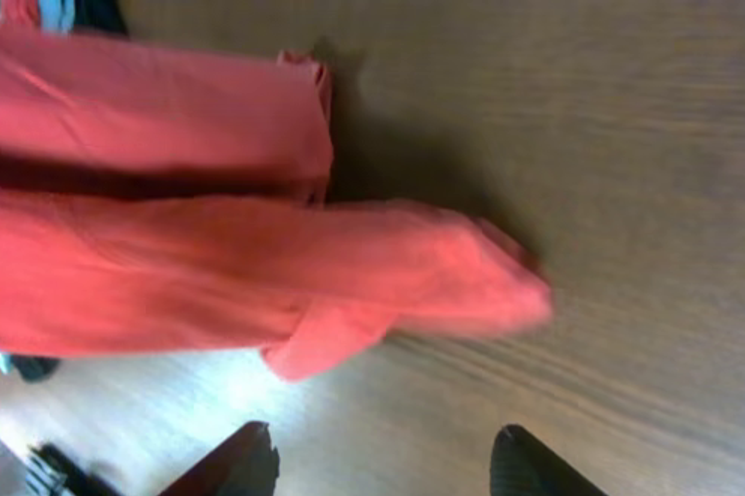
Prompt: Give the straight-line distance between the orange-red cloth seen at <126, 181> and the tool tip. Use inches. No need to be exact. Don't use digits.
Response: ten inches

